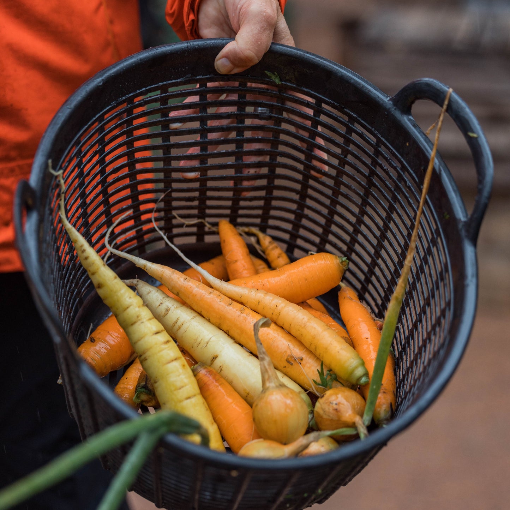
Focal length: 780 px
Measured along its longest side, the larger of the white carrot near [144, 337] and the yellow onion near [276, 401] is the white carrot.
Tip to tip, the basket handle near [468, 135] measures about 13.3 cm.
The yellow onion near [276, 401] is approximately 3.8 cm in width.
